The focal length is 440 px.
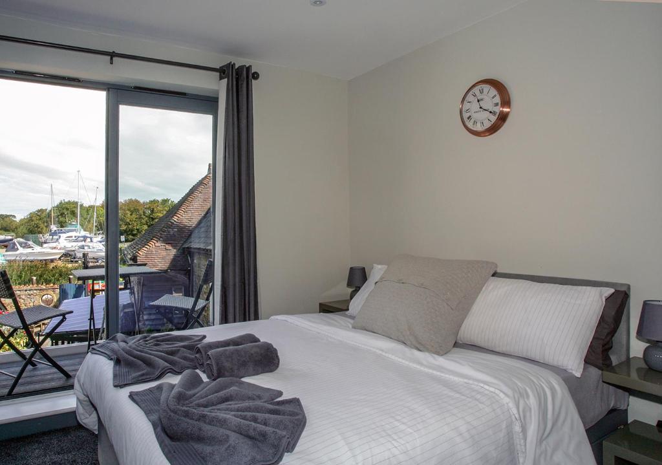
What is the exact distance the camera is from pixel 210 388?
1.56 meters

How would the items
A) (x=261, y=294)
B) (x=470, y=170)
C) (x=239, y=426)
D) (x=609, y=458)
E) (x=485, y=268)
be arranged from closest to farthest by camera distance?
1. (x=239, y=426)
2. (x=609, y=458)
3. (x=485, y=268)
4. (x=470, y=170)
5. (x=261, y=294)

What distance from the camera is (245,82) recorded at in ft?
11.6

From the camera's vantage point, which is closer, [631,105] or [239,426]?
[239,426]

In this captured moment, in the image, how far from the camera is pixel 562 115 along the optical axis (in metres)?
2.50

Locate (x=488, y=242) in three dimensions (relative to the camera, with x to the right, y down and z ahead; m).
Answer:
(1.03, 0.07, 2.92)

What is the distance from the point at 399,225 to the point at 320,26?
1612 millimetres

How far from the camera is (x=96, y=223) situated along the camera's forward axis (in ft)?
11.0

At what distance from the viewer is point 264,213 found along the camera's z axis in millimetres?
3764

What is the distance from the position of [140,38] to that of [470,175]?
2.58m

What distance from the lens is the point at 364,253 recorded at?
406cm

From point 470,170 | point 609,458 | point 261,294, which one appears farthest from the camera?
point 261,294

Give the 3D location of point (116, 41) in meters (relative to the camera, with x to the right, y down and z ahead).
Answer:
(-1.54, -1.38, 3.19)

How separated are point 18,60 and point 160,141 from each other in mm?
1010

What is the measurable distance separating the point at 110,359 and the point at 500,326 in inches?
74.8

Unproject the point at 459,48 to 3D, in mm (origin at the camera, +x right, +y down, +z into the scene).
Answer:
(898, -1289, 3107)

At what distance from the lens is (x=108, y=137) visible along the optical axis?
334cm

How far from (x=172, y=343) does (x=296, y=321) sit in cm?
89

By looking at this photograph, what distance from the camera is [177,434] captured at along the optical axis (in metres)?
1.29

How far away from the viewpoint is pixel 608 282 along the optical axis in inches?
89.2

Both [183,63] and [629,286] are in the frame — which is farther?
[183,63]

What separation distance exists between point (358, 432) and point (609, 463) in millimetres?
1283

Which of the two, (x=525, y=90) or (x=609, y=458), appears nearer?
(x=609, y=458)
